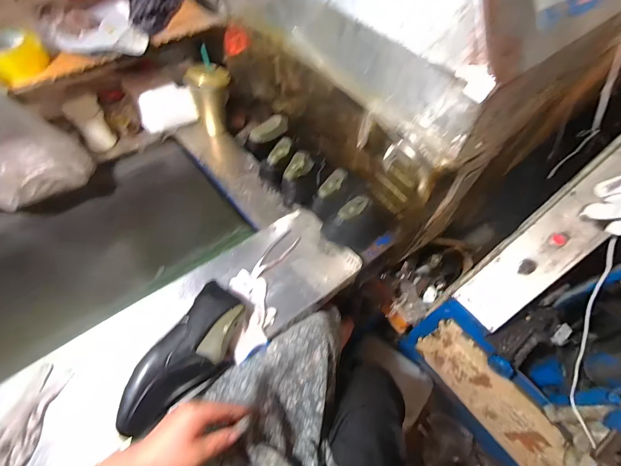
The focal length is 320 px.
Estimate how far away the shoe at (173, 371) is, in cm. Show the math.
Edges: (241, 297), (121, 436)
Actual size across the line of sight ~ 32.6 cm
Size in pixels = sqrt((241 - 121)**2 + (436 - 297)**2) = 184 px
Distance = focal length * actual size / size in pixels = 320 * 32.6 / 184 = 56.7 cm
